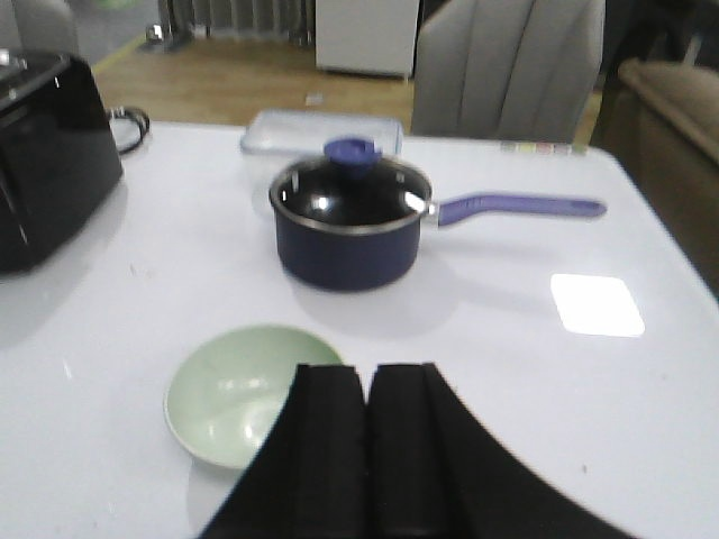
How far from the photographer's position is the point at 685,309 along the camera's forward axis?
23.28 inches

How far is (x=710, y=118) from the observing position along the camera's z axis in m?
1.27

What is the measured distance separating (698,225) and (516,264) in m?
0.84

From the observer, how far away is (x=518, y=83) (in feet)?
5.00

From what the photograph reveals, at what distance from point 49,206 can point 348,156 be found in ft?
1.05

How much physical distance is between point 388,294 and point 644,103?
1.29 m

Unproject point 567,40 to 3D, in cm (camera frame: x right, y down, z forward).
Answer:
(53.1, -54.0, 139.7)

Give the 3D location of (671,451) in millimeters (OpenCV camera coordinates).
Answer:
(254, 157, 449)

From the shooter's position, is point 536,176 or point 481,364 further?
point 536,176

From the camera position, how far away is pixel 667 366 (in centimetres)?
52.3

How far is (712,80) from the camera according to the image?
55.17 inches

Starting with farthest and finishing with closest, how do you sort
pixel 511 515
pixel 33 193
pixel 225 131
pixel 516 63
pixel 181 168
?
pixel 516 63
pixel 225 131
pixel 181 168
pixel 33 193
pixel 511 515

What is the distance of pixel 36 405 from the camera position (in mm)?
460

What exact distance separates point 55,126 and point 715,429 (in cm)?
68.8

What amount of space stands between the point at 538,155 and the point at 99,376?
2.296 ft

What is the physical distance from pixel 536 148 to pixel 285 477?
89.8 centimetres

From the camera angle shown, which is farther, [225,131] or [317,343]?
[225,131]

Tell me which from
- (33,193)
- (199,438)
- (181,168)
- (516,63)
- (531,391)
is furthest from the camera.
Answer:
(516,63)

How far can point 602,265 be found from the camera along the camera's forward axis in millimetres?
647

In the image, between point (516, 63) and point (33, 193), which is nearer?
point (33, 193)

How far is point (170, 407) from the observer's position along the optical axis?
1.324 ft

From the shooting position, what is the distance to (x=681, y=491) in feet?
1.38

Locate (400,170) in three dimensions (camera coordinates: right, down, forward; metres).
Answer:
(0.050, -0.096, 0.615)
